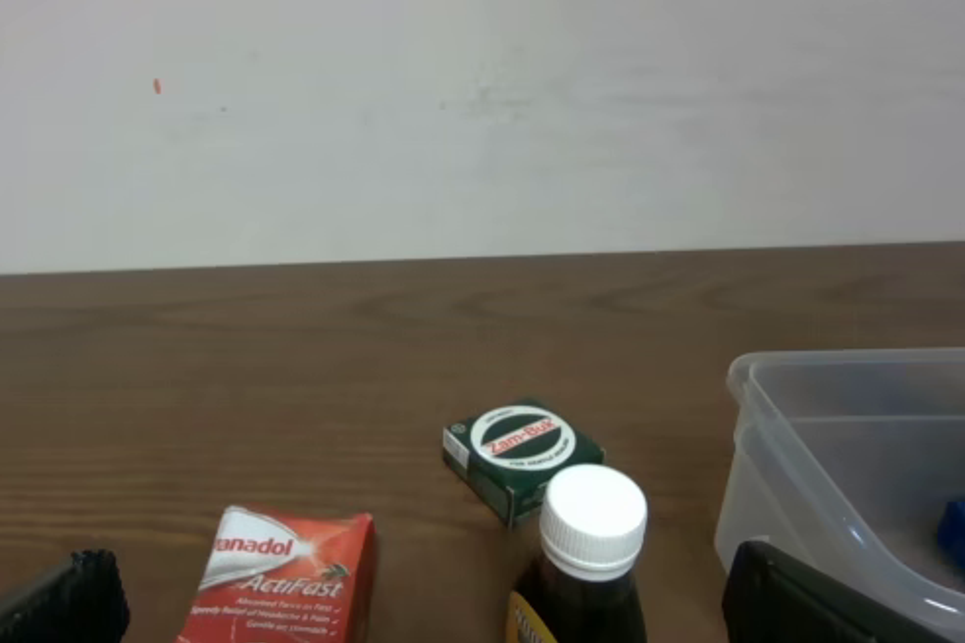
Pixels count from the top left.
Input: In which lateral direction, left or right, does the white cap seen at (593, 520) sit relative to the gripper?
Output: Right
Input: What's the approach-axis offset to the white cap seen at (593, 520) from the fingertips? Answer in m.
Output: 0.071 m
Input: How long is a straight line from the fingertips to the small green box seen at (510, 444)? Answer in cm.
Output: 25.5 cm
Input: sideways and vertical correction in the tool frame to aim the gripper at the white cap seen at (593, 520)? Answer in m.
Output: Right 0.053 m; down 0.050 m
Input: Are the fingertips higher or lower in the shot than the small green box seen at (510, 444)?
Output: Lower
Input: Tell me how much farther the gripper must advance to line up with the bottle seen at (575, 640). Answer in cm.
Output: 6.8 cm
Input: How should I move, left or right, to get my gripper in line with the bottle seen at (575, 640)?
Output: Right
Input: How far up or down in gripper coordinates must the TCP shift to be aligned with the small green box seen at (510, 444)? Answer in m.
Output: Down 0.123 m
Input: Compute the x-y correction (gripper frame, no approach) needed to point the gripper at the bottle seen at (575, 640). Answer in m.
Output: Right 0.053 m; down 0.095 m
